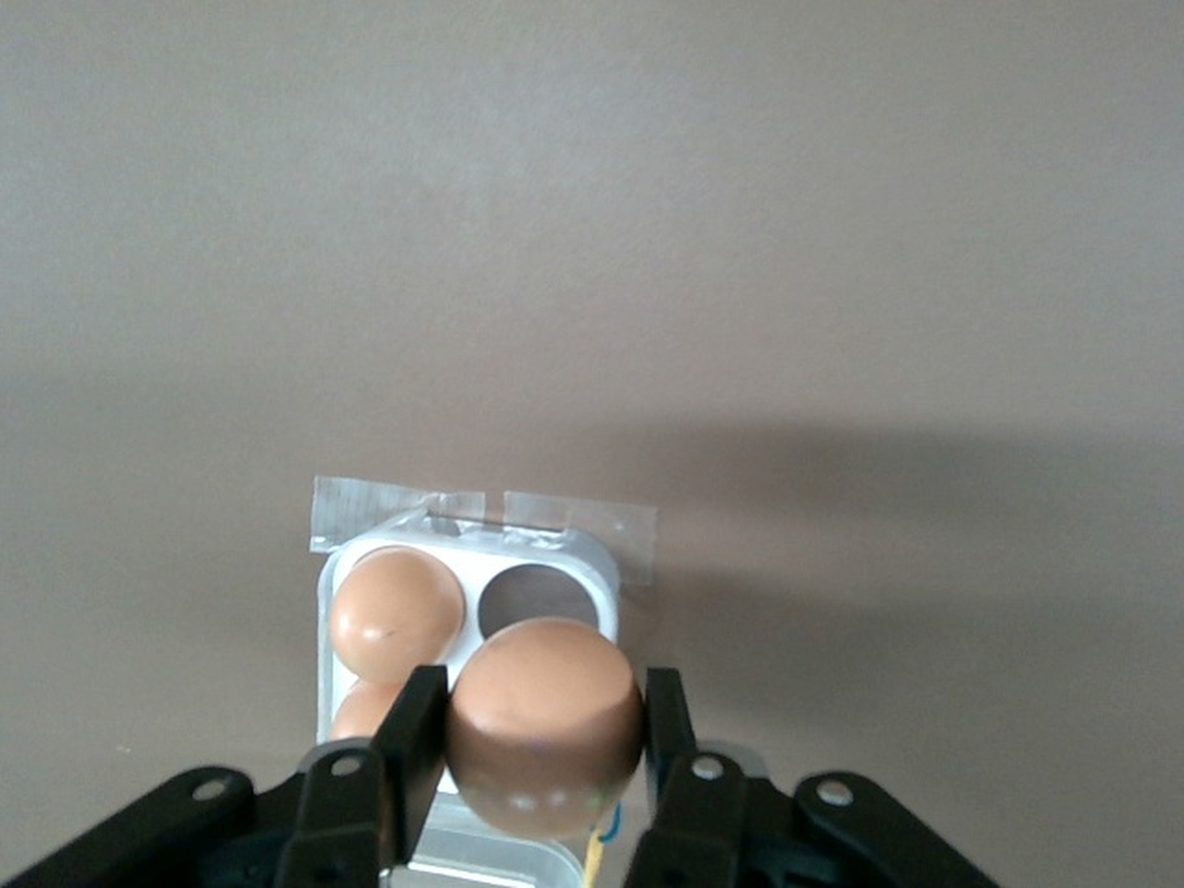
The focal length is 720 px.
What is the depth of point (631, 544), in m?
0.26
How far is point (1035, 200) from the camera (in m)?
0.23
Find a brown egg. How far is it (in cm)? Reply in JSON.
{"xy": [544, 707], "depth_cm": 14.1}
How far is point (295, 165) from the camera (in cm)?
25.4
